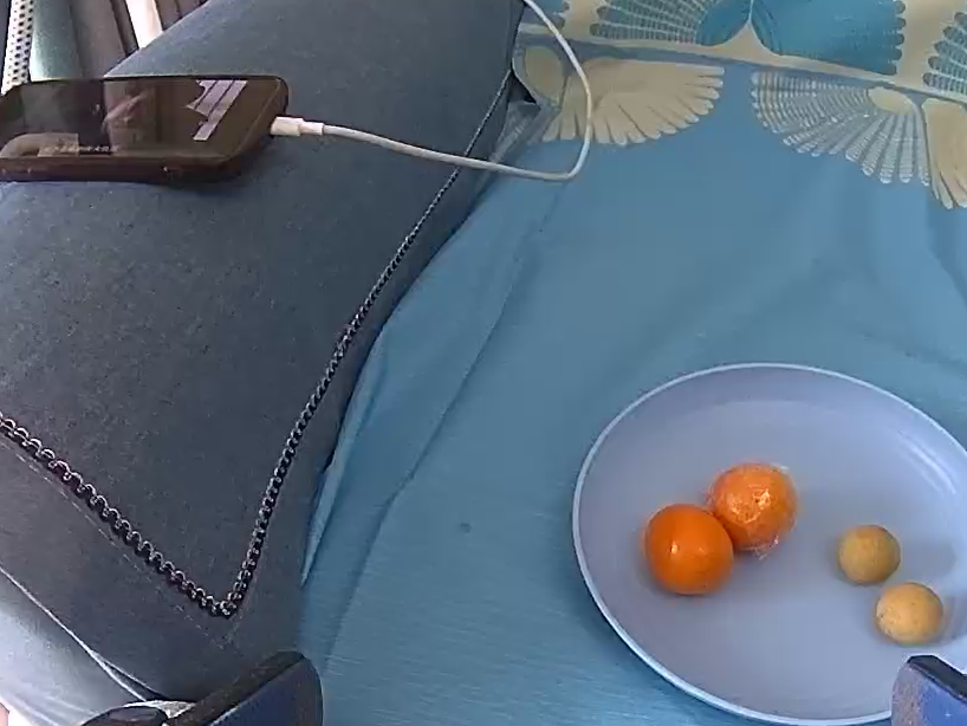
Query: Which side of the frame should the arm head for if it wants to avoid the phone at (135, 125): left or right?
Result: right
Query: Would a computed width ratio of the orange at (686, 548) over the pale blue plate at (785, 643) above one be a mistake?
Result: yes
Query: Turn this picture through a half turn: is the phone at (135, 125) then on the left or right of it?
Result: right
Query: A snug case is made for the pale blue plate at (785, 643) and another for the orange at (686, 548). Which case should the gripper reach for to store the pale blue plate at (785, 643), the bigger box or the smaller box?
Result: the bigger box
